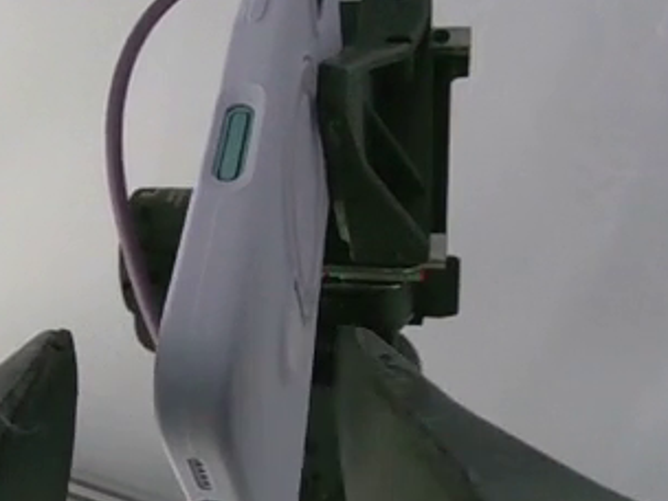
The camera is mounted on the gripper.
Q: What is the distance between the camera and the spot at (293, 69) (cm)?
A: approximately 19.1 cm
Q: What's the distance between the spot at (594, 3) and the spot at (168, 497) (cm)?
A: approximately 55.7 cm
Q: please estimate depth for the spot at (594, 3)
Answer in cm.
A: approximately 64.4 cm
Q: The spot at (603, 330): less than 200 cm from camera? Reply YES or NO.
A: YES
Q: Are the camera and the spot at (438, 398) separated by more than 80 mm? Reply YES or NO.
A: YES
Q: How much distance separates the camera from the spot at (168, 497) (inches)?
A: approximately 34.4 in
